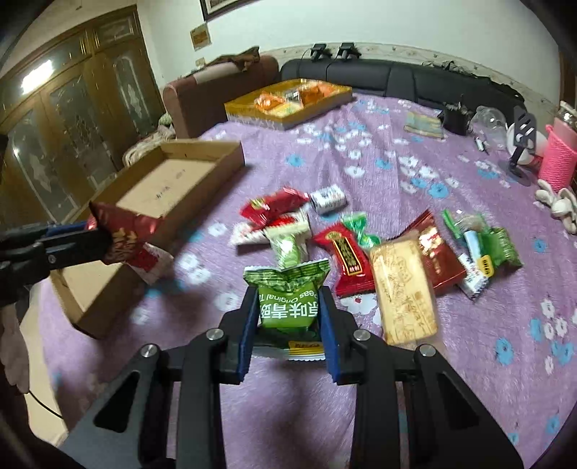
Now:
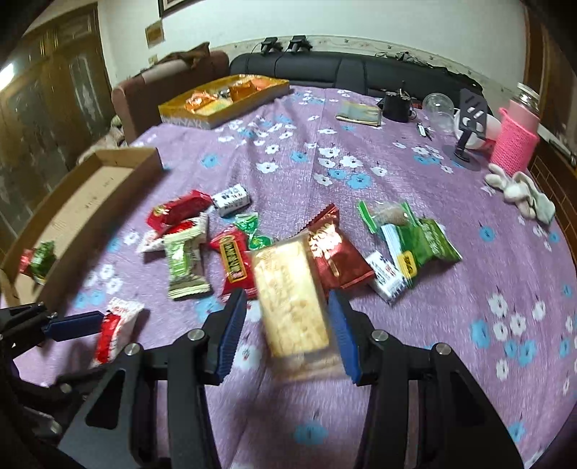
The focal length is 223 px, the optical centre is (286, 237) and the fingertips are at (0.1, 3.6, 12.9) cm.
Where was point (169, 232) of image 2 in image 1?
[269, 226]
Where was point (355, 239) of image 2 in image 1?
[448, 242]
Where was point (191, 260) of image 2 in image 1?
[302, 253]
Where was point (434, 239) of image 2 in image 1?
[506, 245]
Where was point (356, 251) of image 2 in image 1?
[452, 253]
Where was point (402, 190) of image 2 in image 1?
[473, 201]
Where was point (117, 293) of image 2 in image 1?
[205, 284]
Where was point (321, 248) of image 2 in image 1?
[427, 248]
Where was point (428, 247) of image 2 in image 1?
[502, 252]
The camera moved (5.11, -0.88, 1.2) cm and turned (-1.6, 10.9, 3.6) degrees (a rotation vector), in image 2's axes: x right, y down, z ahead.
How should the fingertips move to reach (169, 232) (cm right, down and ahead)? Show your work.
Same point in image 1: (269, 226)
Lens distortion: too large to triangulate
Depth ≈ 17.3 cm
Right of the camera ≈ -10.1 cm
Down from the camera ≈ -0.4 cm
Offset = (right, down, depth) − fingertips = (-10.1, -0.4, 17.3) − (0.1, 3.6, 12.9) = (-10.2, -4.0, 4.4) cm
Between the fingers? no
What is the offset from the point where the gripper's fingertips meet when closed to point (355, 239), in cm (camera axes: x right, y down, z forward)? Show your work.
Same point in image 1: (448, 242)
Lens distortion: too large to triangulate
Depth ≈ 17.8 cm
Right of the camera ≈ 5.7 cm
Down from the camera ≈ 0.2 cm
Offset = (right, down, depth) − fingertips = (5.7, 0.2, 17.8) − (0.1, 3.6, 12.9) = (5.6, -3.4, 4.9) cm
Between the fingers? no
